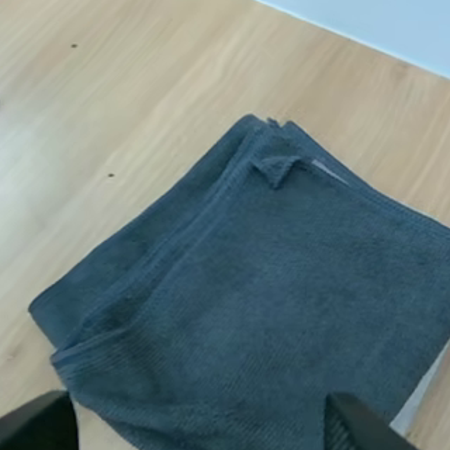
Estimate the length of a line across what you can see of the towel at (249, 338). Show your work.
True span: about 20.0 cm
Endpoints: (133, 445), (398, 203)
Span in pixels = sqrt((398 - 133)^2 + (445 - 203)^2) = 359 px
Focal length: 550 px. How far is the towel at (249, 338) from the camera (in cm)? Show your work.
Distance = focal length * true span / span in pixels = 550 * 20.0 / 359 = 30.6 cm
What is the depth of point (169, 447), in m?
0.27
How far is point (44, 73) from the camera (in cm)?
41.3
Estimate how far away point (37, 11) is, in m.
0.44
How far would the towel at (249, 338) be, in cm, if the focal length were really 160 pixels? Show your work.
Distance = focal length * true span / span in pixels = 160 * 20.0 / 359 = 8.9 cm
